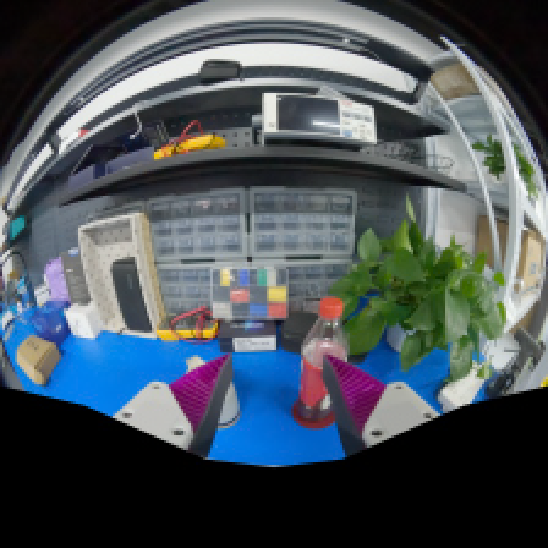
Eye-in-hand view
(1) What depth would a depth sensor at the camera report for the blue table located at 111,368? Round it.
Solution: 14 inches
(2) depth of the surface at 196,338 relative to the surface at 289,417, how much more
Round it.
Solution: 8 inches
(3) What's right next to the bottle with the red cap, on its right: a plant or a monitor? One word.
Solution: Plant
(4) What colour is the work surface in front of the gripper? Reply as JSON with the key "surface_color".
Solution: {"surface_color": "blue"}
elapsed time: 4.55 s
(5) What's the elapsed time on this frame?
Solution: The elapsed time is 4.55 s.
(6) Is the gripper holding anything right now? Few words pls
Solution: No, nothing gripped
